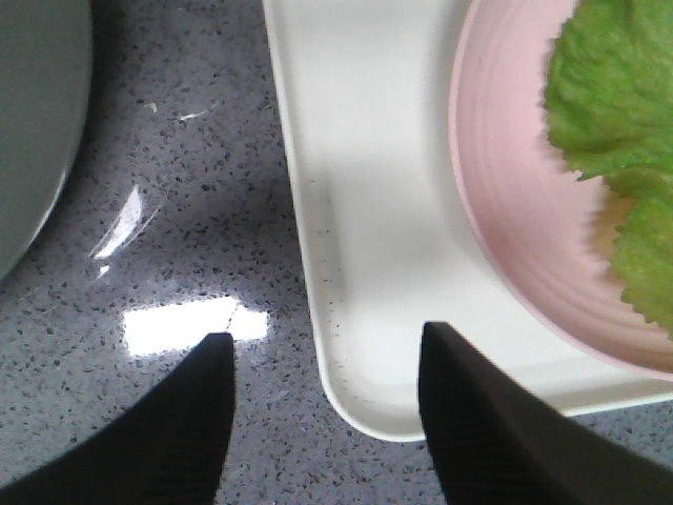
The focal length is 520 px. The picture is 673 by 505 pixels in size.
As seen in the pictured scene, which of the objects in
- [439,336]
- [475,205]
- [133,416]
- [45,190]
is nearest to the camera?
[133,416]

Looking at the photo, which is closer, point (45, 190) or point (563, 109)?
point (45, 190)

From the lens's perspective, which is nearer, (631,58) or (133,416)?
(133,416)

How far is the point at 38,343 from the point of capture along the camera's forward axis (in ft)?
0.711

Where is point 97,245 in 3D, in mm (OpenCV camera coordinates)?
(-94, 6, 215)

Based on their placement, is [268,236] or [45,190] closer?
[45,190]

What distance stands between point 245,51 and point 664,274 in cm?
18.2

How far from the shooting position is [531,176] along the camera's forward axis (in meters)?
0.216

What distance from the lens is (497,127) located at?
21.5 centimetres

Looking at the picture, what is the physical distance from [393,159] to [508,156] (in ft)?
0.157

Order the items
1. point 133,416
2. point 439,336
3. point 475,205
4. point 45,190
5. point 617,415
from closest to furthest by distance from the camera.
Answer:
point 133,416 → point 439,336 → point 45,190 → point 475,205 → point 617,415

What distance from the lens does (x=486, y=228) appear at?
0.666 feet

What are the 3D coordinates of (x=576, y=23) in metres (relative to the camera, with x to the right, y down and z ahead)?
(0.099, -0.081, 0.206)

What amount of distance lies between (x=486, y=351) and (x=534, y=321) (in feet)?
0.079

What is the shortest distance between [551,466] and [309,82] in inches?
6.79

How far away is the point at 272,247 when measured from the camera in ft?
0.711

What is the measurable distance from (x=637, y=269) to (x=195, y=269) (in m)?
0.173

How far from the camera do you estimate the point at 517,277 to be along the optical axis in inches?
7.96

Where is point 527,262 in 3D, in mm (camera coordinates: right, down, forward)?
(83, 13, 214)

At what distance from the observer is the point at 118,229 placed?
21.5cm

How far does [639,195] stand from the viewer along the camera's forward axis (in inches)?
7.80

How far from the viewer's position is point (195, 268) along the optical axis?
0.217 meters
